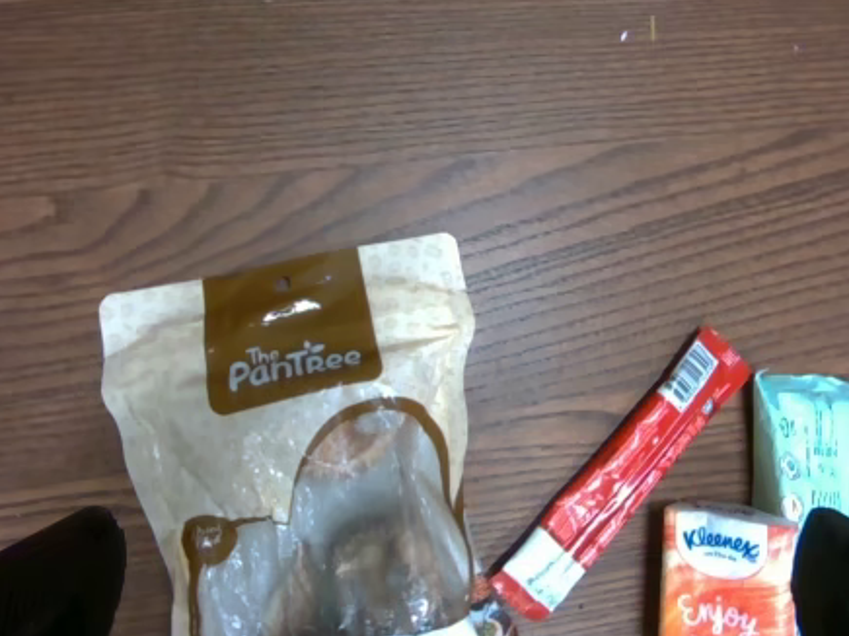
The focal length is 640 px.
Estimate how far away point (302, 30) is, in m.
0.295
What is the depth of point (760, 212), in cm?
32.1
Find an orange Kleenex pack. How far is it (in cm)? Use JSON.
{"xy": [731, 582], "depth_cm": 26.6}
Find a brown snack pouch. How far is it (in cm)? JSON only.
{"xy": [293, 417], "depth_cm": 25.2}
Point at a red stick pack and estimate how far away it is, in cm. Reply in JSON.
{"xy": [633, 463], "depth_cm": 29.1}
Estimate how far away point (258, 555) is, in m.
0.258
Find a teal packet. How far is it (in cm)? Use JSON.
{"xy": [828, 446], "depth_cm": 29.4}
